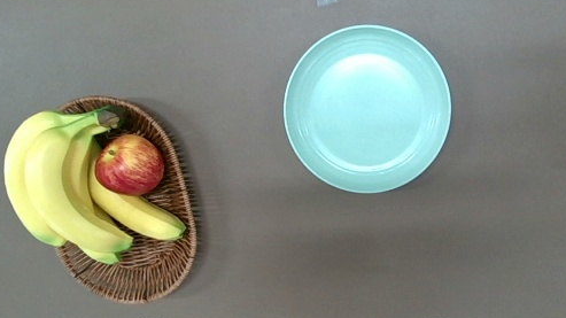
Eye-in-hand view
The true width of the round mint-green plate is 7.7 inches.
